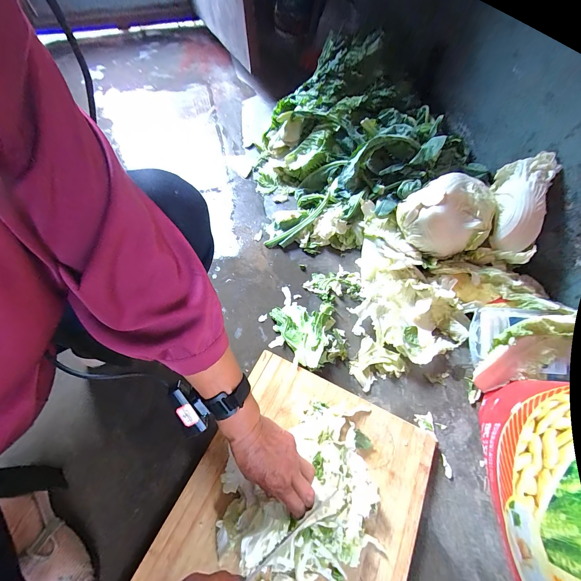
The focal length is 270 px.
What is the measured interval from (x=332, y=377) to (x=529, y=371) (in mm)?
390

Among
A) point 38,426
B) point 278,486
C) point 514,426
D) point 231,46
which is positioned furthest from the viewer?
point 231,46

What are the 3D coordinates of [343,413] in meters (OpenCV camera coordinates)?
(0.098, 0.229, 0.507)

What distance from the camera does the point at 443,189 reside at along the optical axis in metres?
0.575

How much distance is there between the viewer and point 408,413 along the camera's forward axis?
53.3cm

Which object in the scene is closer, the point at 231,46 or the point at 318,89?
the point at 318,89

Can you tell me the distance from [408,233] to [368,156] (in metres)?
0.257

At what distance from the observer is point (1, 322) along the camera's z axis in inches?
6.32

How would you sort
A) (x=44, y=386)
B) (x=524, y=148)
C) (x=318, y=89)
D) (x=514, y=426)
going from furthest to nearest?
(x=318, y=89)
(x=524, y=148)
(x=514, y=426)
(x=44, y=386)

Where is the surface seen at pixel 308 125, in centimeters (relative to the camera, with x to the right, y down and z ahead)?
(5.1, -47.9, 78.9)

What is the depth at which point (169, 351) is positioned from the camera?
0.290 m

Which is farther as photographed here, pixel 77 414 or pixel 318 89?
pixel 318 89

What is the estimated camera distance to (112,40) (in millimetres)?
1420

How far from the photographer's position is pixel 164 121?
128.3 centimetres

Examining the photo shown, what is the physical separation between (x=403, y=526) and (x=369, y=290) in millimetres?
426

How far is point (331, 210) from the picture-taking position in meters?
0.746

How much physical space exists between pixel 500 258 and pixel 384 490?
0.527 meters

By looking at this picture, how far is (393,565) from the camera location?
1.347 ft

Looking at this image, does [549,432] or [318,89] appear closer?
[549,432]

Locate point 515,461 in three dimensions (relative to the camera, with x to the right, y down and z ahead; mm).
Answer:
(300, 227, 361)

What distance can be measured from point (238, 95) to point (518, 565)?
157.4 centimetres

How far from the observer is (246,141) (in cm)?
110.2
